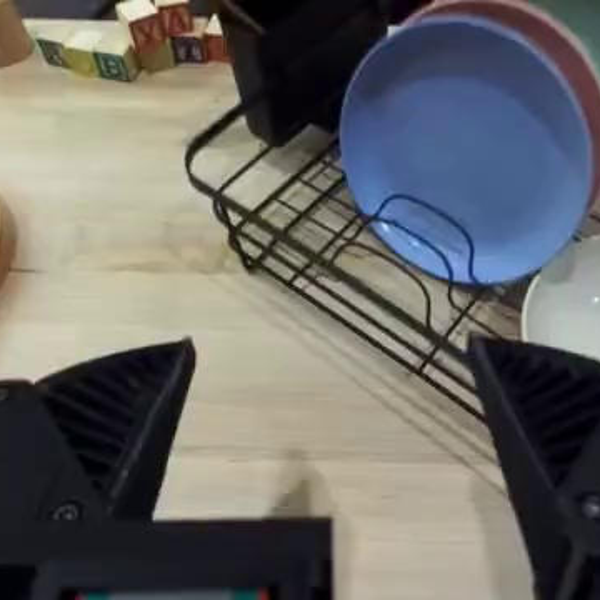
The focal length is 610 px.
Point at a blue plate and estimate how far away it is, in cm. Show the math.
Position in the image: (465, 132)
Opposite edges: (369, 53), (561, 245)
Size in pixels = sqrt((561 - 369)^2 + (245 - 53)^2) = 272 px
True size: about 17.4 cm
Depth = focal length * true size / size in pixels = 610 * 17.4 / 272 = 39.0 cm
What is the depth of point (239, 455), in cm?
38.2
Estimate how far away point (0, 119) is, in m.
0.552
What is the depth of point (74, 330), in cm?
43.2
